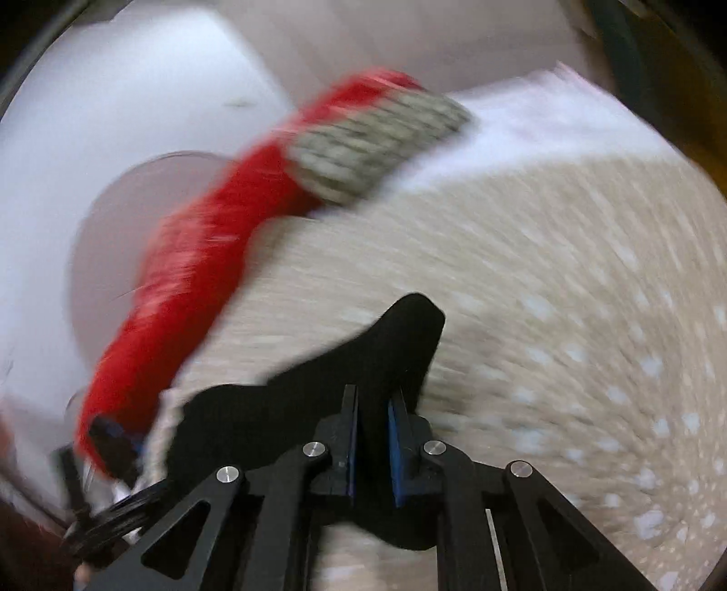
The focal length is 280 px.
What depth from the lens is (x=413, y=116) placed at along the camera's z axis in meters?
0.510

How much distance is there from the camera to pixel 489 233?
253 millimetres

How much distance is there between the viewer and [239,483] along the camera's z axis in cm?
6.2

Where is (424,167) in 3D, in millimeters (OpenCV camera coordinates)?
(113, -295, 470)

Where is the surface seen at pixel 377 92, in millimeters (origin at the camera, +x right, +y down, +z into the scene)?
(45, -824, 757)

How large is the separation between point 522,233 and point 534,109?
55.6cm

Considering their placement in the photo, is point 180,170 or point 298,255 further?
point 180,170

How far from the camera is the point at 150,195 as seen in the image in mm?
1043

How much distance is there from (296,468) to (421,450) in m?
0.037

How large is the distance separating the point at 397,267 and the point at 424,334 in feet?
0.529

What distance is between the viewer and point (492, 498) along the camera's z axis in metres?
0.061

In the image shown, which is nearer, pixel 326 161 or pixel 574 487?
pixel 574 487

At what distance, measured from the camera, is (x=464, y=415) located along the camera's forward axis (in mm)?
164

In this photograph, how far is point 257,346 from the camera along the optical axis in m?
0.351

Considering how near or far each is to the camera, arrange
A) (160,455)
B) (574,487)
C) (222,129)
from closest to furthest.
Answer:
(574,487) → (160,455) → (222,129)

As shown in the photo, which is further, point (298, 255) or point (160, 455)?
point (298, 255)

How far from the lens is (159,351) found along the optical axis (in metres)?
0.410

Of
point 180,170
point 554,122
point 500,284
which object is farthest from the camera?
point 180,170

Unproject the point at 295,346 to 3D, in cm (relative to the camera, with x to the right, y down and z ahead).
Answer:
(-7.7, 2.7, 30.2)

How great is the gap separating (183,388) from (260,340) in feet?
0.591

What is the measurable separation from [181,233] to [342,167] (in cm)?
45.4

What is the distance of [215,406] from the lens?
0.290m

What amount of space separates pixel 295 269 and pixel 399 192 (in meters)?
0.216
